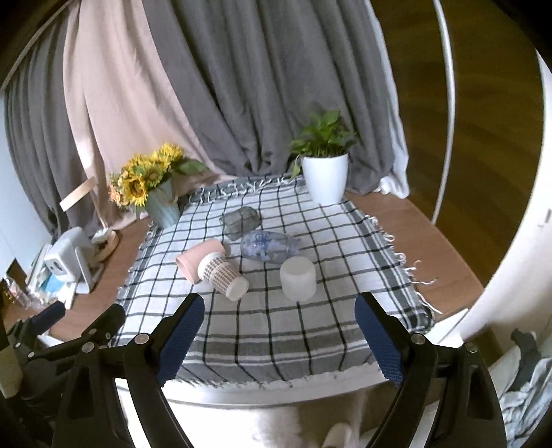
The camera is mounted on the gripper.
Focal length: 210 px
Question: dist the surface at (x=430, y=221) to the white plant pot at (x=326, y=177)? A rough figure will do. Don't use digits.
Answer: thirty-three centimetres

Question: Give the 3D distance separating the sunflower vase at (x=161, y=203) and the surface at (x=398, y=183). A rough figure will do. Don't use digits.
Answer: seventy-eight centimetres

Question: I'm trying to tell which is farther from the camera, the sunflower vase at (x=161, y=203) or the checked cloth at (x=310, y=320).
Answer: the sunflower vase

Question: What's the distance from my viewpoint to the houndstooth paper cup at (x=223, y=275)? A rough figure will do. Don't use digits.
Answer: thirty-nine centimetres

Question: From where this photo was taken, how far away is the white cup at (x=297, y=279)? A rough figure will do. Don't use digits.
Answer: thirty-five centimetres

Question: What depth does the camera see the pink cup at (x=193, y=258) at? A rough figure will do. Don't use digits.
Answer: forty-three centimetres

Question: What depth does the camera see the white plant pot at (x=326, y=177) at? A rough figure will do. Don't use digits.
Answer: fifty-six centimetres

